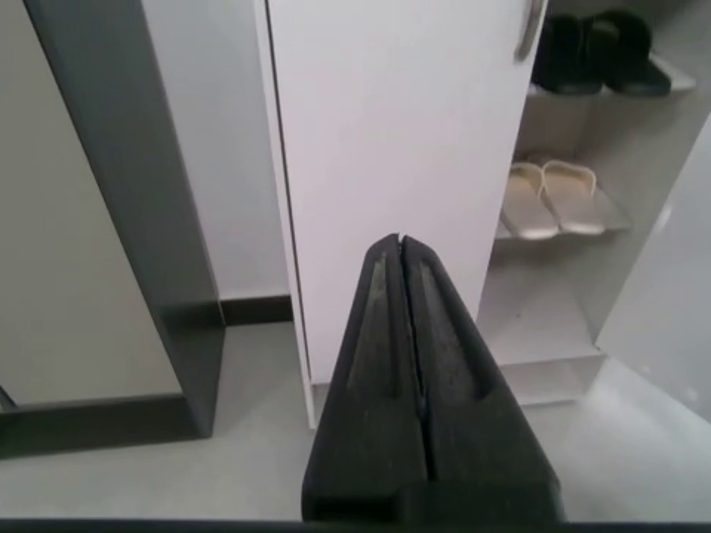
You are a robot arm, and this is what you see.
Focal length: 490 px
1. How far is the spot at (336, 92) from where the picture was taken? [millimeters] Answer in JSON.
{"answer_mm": 450}
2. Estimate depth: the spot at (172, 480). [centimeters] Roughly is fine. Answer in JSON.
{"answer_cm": 78}
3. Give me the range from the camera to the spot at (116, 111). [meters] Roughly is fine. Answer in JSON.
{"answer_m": 0.53}
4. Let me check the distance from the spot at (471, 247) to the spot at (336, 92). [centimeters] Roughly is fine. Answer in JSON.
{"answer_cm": 26}
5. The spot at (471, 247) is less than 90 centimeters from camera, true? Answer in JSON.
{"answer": true}
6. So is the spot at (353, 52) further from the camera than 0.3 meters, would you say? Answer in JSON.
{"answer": true}
